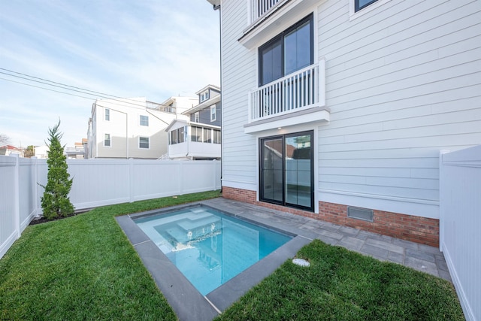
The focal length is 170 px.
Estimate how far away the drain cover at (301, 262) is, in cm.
259.8
